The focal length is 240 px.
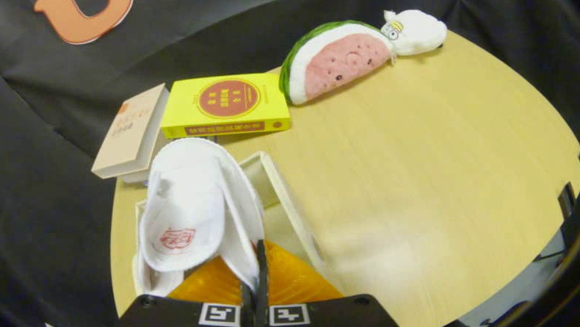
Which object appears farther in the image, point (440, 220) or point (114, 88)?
point (114, 88)

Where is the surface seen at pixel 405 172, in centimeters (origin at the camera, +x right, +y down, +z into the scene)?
(19.5, 2.2, 36.5)

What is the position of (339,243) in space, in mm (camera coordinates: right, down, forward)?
(75, 137, 327)

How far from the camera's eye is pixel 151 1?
1.294 feet

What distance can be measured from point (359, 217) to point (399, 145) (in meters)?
0.165

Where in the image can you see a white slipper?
(185, 214)

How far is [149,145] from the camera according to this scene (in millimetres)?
426

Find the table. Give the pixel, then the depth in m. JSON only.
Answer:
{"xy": [447, 162], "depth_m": 0.348}

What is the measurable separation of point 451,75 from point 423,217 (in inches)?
16.73

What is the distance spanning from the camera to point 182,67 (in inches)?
23.30

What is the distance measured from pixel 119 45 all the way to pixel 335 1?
68.0 centimetres

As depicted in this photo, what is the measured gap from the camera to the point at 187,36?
1.709 feet

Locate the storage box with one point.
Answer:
(278,181)

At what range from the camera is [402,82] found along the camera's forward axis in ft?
1.595

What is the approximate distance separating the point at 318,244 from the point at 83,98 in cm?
81.8

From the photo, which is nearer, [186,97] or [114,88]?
[186,97]

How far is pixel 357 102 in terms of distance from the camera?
0.486m

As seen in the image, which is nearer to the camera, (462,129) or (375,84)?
(462,129)

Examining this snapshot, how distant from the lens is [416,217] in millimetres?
315

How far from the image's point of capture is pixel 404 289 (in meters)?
0.253
